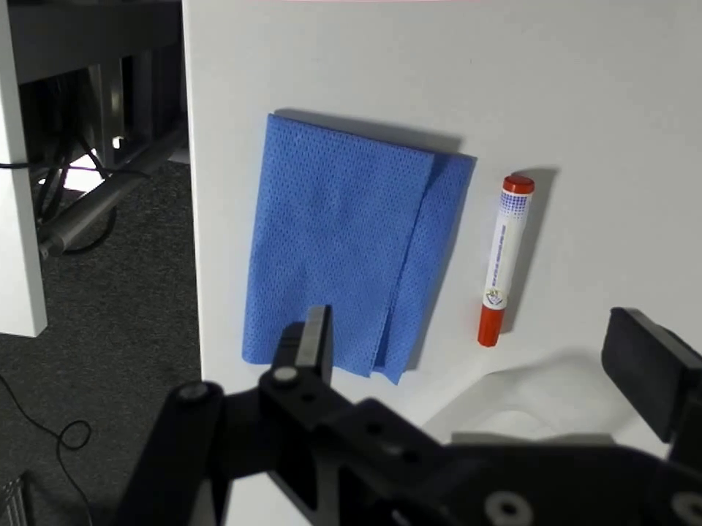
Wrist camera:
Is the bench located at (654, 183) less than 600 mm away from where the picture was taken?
Yes.
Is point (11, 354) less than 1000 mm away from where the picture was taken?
No.
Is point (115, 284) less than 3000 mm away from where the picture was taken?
Yes.
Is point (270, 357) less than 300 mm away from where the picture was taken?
No.
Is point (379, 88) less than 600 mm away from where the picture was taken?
Yes.
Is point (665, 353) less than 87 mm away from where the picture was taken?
No.
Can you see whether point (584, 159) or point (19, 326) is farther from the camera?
Point (19, 326) is the farther one.
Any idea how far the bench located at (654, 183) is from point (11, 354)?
Looks like 1784 mm.
